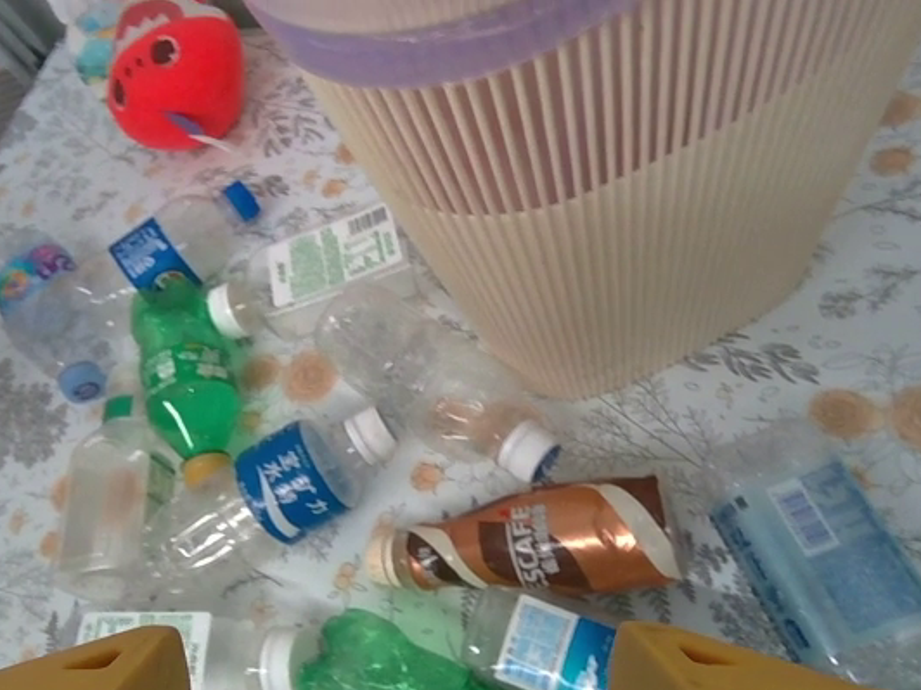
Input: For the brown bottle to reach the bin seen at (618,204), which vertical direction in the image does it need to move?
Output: up
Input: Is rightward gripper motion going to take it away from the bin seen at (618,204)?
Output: no
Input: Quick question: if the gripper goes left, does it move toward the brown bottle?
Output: no
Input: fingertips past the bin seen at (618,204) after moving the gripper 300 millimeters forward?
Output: yes
